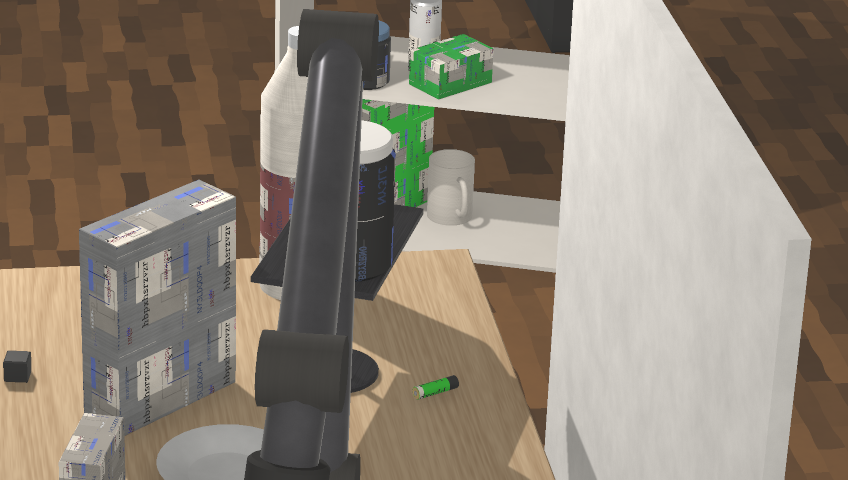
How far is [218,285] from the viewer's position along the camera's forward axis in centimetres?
277.6

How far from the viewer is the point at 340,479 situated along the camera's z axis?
2.44m

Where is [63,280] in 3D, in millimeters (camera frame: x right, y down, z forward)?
(-408, 46, 3040)

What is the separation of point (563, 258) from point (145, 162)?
6.088 ft

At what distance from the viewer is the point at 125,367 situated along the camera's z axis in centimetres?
271.0

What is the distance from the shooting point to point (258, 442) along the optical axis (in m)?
2.72

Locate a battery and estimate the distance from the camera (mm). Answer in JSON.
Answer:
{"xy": [435, 387], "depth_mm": 2833}

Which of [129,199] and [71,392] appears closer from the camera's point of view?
[71,392]

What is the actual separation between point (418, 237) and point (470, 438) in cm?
187.1

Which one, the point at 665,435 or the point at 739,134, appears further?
the point at 665,435

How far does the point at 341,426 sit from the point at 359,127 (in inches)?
11.14

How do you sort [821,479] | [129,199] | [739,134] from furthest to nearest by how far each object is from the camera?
[129,199]
[821,479]
[739,134]

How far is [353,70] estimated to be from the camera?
7.483ft

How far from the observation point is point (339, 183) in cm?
217.2

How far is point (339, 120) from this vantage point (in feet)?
7.30

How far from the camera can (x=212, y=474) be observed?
267.9 centimetres

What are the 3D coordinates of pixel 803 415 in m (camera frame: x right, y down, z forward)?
(0.587, 0.271, 4.149)

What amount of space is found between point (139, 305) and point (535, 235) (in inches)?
79.13
